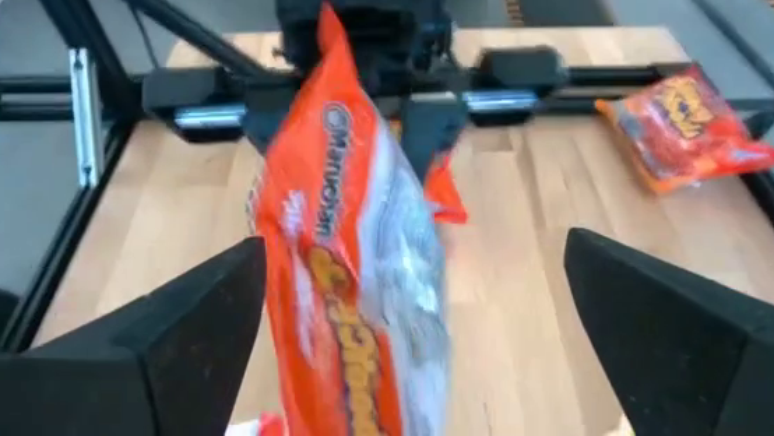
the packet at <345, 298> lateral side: left
